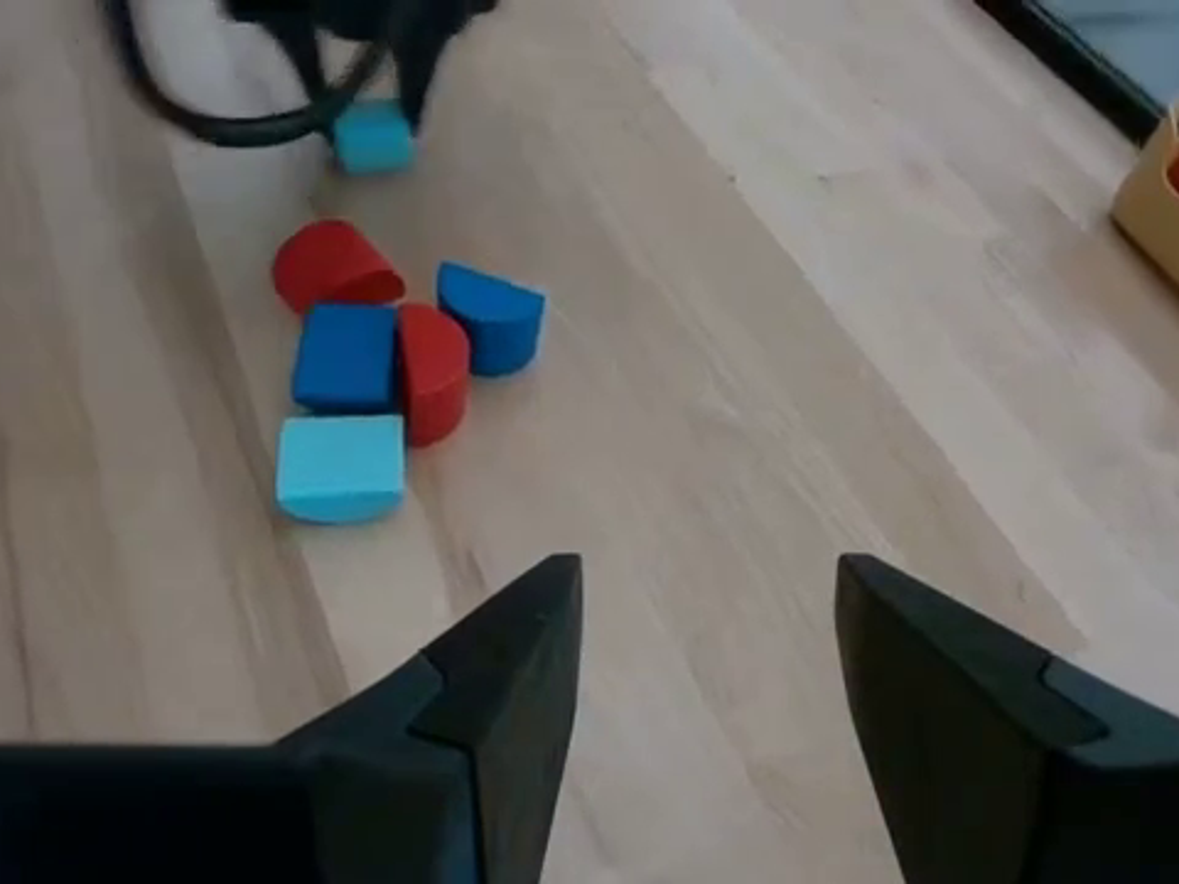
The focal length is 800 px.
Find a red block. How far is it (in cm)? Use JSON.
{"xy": [330, 268], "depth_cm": 28.1}
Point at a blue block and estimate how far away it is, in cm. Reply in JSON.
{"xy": [494, 308], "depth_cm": 27.3}
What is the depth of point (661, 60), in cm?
43.6
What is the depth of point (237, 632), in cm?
22.5
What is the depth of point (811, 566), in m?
0.279
